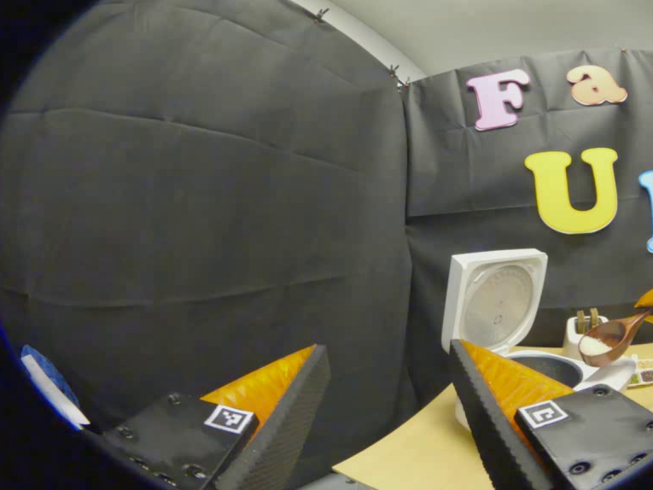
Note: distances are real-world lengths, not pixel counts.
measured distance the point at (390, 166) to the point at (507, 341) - 91.8 cm
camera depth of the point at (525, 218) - 76.8 cm
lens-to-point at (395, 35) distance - 194.1 cm
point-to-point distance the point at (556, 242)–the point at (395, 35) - 275.8 cm
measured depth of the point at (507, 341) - 49.4 cm
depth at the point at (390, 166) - 112.0 cm
